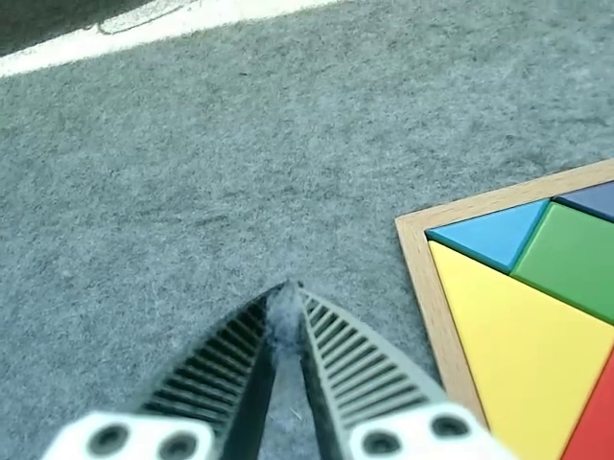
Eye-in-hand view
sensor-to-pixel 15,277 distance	24.3 centimetres
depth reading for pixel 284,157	22.4 centimetres
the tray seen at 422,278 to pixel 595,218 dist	6.6 centimetres
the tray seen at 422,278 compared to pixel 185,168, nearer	the tray seen at 422,278
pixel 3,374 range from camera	21.4 centimetres
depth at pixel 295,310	12.4 centimetres
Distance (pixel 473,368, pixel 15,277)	23.9 centimetres
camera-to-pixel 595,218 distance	16.0 centimetres
